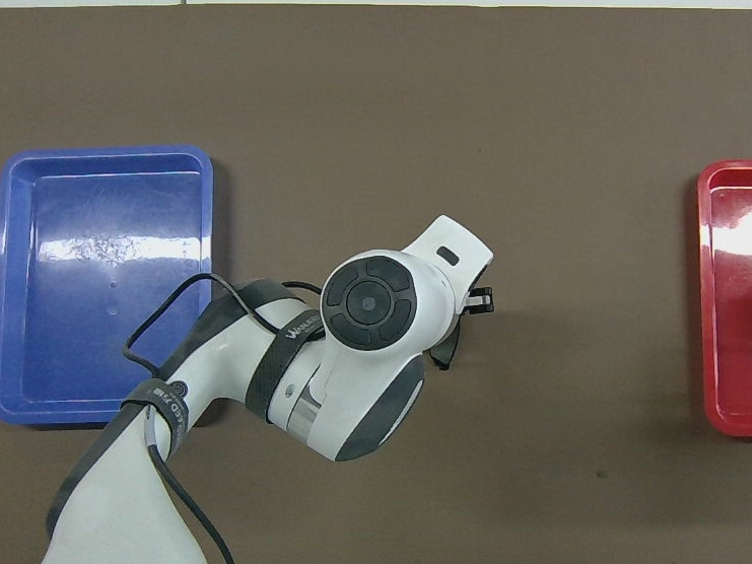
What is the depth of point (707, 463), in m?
0.84
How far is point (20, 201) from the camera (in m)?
0.86
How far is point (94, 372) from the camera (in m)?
0.84
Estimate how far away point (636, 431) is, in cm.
84.2
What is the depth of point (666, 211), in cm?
87.6
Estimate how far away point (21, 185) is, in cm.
85.8
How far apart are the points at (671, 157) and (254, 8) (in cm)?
56.8
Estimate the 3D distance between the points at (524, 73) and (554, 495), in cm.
52.8
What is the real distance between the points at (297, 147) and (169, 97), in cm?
17.5
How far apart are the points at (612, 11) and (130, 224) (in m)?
0.67
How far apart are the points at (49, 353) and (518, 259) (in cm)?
58.5
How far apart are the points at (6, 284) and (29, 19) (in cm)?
35.6
